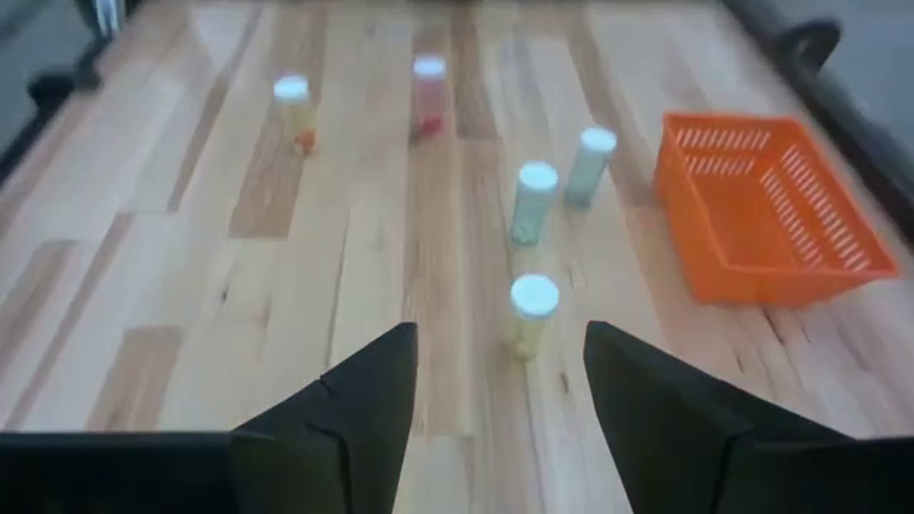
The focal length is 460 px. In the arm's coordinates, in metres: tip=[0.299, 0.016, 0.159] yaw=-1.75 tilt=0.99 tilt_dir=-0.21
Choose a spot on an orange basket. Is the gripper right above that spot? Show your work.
Orange basket: pixel (779, 247)
Spot straight below the gripper: (458, 485)
Gap right in the picture ≈ 0.249 m
Gap up in the picture ≈ 0.170 m
Picture right, in the arm's axes = (cos(yaw), sin(yaw)) = (cos(-1.75), sin(-1.75)) = (-0.178, -0.984)
Picture up, in the arm's axes = (-sin(yaw), cos(yaw)) = (0.984, -0.178)
Move = gap right × picture right + gap up × picture up = 0.249 × (-0.178, -0.984) + 0.170 × (0.984, -0.178) = (0.123, -0.275) m
New position = tip + move = (0.299, 0.016) + (0.123, -0.275) = (0.422, -0.259) m
Distance to move = √(0.123² + (-0.275)²) = 0.301 m
Lined up (within 0.02 m)? 0.301 ≥ 0.02, so no
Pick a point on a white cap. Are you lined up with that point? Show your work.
White cap: pixel (534, 291)
Spot straight below the gripper: (458, 485)
Gap right in the picture ≈ 0.038 m
Gap up in the picture ≈ 0.088 m
Picture right, in the arm's axes = (cos(yaw), sin(yaw)) = (cos(-1.75), sin(-1.75)) = (-0.178, -0.984)
Picture up, in the arm's axes = (-sin(yaw), cos(yaw)) = (0.984, -0.178)
Move = gap right × picture right + gap up × picture up = 0.038 × (-0.178, -0.984) + 0.088 × (0.984, -0.178) = (0.080, -0.053) m
New position = tip + move = (0.299, 0.016) + (0.080, -0.053) = (0.379, -0.037) m
Distance to move = √(0.080² + (-0.053)²) = 0.096 m
Lined up (within 0.02 m)? 0.096 ≥ 0.02, so no
